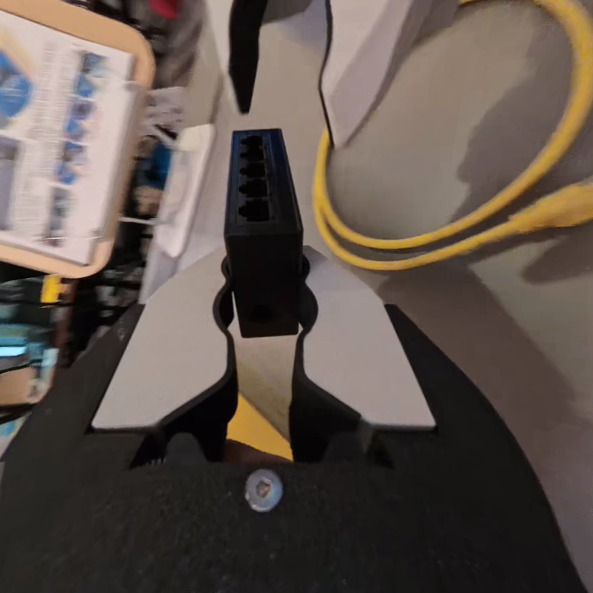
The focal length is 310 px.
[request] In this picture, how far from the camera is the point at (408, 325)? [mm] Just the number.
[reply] 90
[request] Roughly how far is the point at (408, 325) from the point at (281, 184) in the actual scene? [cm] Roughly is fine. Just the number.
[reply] 6
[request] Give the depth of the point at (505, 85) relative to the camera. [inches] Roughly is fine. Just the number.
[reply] 7
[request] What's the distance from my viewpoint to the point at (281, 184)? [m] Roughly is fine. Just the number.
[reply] 0.11
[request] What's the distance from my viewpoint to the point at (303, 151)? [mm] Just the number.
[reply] 294
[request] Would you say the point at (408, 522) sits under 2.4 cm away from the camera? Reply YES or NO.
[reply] NO.
